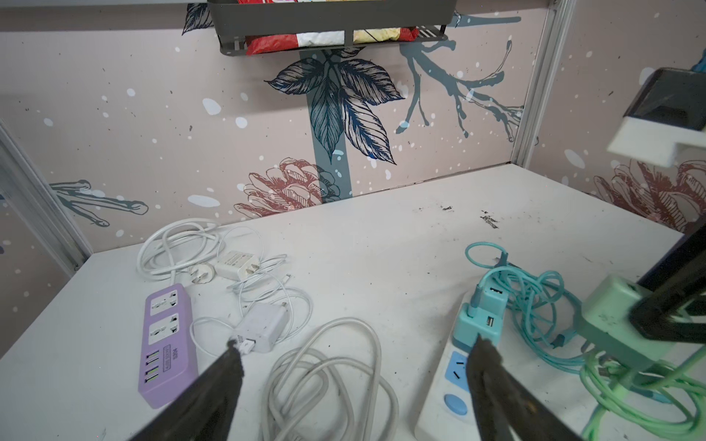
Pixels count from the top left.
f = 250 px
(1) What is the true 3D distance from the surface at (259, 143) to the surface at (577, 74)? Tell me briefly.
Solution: About 0.805 metres, straight-line.
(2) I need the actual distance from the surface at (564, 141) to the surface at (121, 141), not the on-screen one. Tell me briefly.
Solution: Looks like 1.070 metres.
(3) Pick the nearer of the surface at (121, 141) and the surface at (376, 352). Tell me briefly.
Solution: The surface at (376, 352) is nearer the lens.
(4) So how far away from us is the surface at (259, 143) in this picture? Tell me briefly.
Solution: The depth is 0.582 metres.
